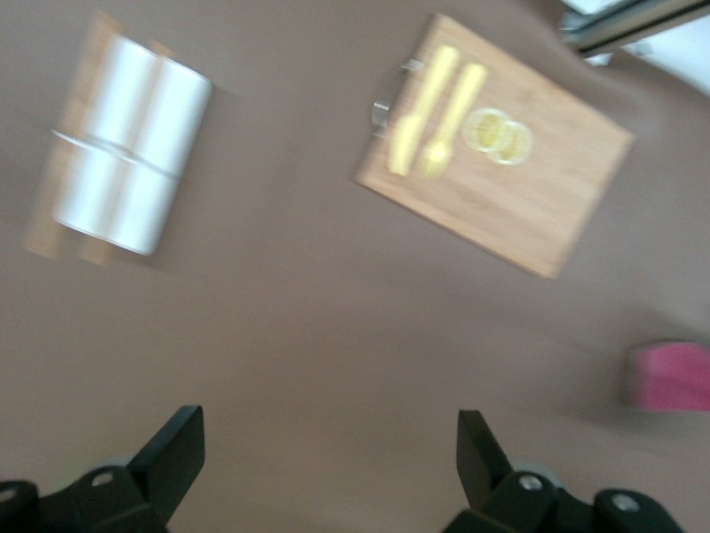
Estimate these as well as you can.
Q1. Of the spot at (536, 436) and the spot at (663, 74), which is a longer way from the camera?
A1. The spot at (536, 436)

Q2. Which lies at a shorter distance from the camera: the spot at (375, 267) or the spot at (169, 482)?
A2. The spot at (169, 482)

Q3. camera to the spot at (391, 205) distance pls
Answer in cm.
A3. Approx. 60.9cm

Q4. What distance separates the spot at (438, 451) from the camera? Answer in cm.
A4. Approx. 71.6cm

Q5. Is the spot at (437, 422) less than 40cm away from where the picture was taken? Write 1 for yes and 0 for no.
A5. 0

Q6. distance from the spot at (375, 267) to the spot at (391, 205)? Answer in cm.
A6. Approx. 9.0cm

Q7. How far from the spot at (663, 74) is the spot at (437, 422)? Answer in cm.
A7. Approx. 62.7cm

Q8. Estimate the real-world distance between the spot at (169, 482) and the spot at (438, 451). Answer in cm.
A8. Approx. 66.7cm

